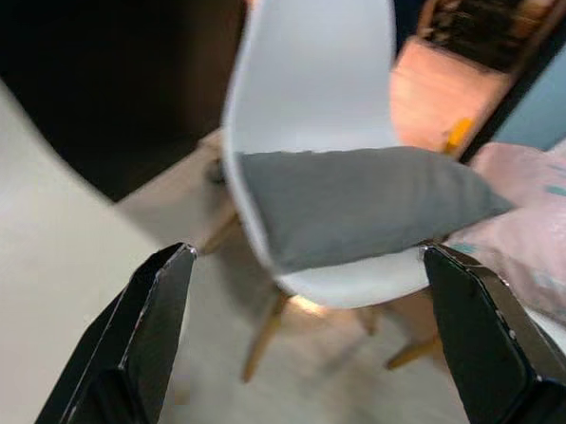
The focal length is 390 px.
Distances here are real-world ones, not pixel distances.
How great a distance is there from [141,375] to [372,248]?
1.730ft

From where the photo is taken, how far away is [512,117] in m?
0.890

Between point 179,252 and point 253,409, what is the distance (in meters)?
0.822

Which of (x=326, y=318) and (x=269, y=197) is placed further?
(x=326, y=318)

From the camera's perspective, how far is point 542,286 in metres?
0.571

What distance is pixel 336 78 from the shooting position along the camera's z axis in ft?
2.573

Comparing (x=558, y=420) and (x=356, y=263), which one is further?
(x=356, y=263)

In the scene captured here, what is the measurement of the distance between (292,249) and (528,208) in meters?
0.408

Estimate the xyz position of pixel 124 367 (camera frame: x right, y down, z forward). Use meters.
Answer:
(-0.028, 0.027, 0.068)

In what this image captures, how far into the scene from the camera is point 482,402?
8.0 centimetres

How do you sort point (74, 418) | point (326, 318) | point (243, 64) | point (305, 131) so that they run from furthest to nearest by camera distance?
point (326, 318)
point (305, 131)
point (243, 64)
point (74, 418)

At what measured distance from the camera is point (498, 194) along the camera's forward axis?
0.649 meters

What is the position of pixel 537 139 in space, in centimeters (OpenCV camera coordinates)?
(58.9, -16.7, 88.5)

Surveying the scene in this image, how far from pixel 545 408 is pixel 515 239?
0.611 metres

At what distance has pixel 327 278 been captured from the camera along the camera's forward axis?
1.927 ft

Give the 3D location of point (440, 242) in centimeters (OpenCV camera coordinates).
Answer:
(26.1, 5.0, 64.0)

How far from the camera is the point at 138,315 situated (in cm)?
7.7

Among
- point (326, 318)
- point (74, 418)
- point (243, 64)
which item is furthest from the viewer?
point (326, 318)

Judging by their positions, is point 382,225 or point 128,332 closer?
point 128,332

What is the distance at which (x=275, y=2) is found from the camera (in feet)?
2.145

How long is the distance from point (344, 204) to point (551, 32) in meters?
0.664

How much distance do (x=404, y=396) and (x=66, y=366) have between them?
101.8 centimetres

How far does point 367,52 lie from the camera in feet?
2.591
